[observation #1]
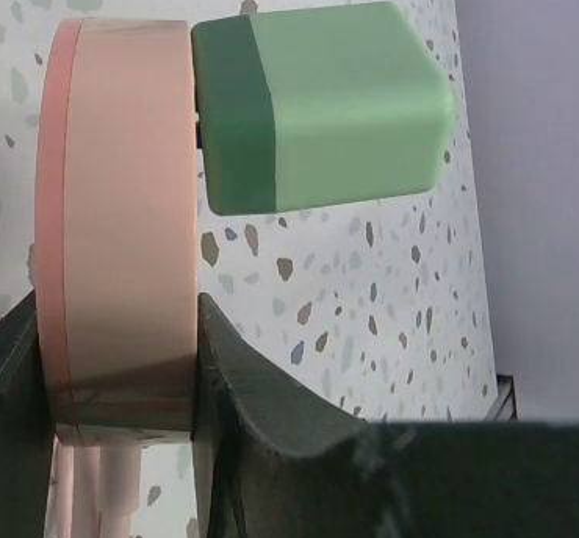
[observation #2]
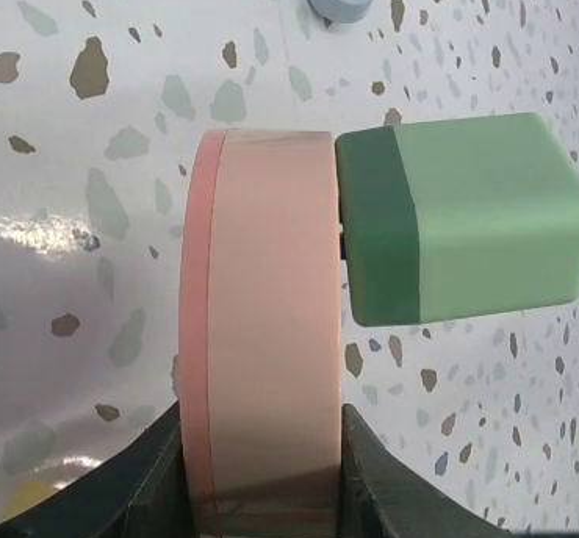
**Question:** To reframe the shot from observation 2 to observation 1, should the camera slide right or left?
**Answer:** right

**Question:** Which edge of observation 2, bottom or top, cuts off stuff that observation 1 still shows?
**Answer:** bottom

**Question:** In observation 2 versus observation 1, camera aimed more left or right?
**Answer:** left

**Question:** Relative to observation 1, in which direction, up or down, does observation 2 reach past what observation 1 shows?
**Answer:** up

